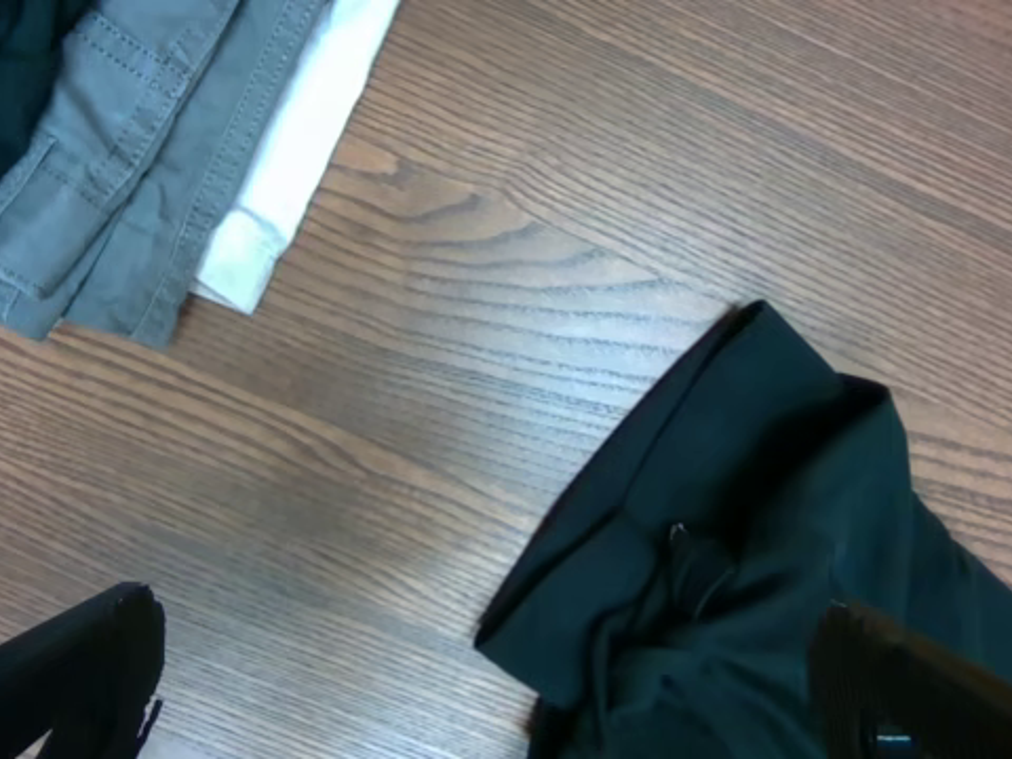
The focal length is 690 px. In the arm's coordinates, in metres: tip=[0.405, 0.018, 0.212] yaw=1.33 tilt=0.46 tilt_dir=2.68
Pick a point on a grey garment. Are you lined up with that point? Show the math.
Grey garment: at (125, 254)
Spot straight below the gripper: (436, 450)
Error right in the picture ≈ -0.118 m
Error up in the picture ≈ 0.078 m
Picture right, in the arm's axes = (cos(yaw), sin(yaw)) = (cos(1.33), sin(1.33)) = (0.238, 0.971)
Picture up, in the arm's axes = (-sin(yaw), cos(yaw)) = (-0.971, 0.238)
Move = error right × picture right + error up × picture up = -0.118 × (0.238, 0.971) + 0.078 × (-0.971, 0.238) = (-0.104, -0.096) m
Goal = tip + move = (0.405, 0.018) + (-0.104, -0.096) = (0.301, -0.078) m
Length of the move = √((-0.104)² + (-0.096)²) = 0.142 m
Lined up (within 0.02 m)? 0.142 ≥ 0.02, so no
